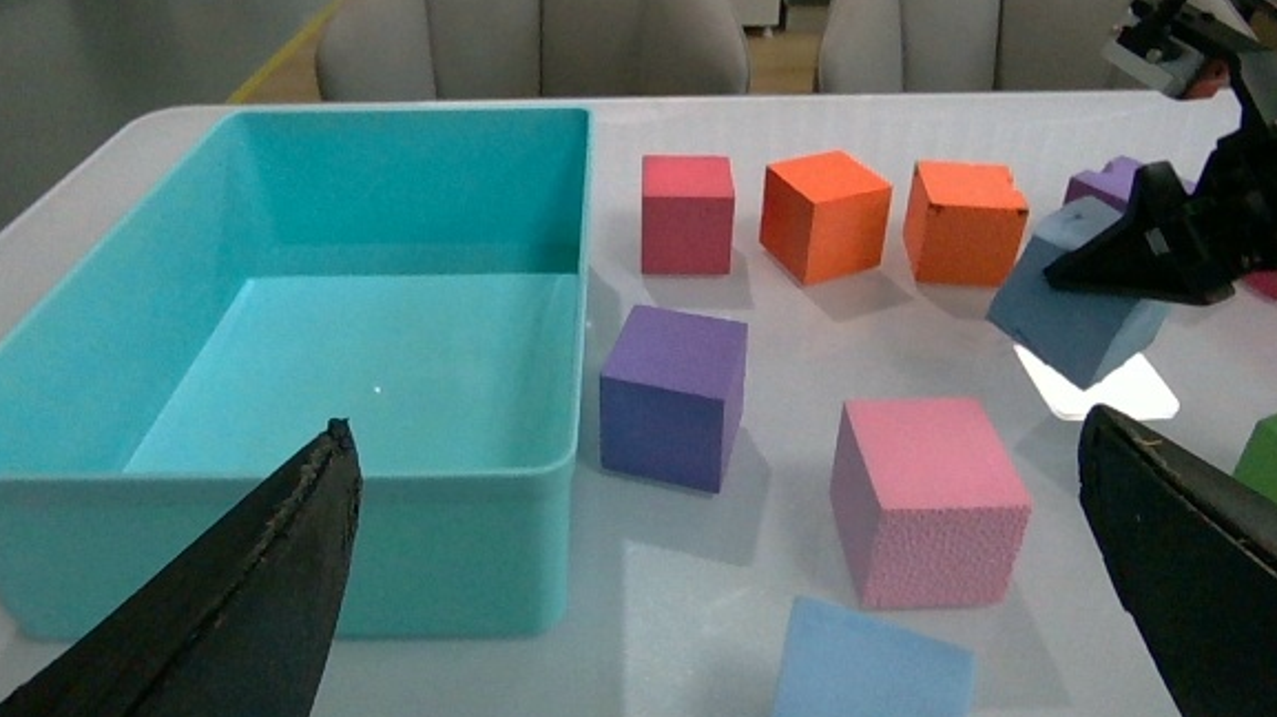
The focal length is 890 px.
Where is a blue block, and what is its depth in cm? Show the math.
Location: (864, 682)
Edges: (781, 671), (968, 707)
Size in the image = √((968 - 781)² + (707 - 671)²) = 190 px
Real size ≈ 5.6 cm
Distance = focal length × real size / size in the image = 890 × 5.6 / 190 = 26.2 cm
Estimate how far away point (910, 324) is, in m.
0.541
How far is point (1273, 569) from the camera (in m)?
0.072
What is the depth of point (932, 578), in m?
0.355
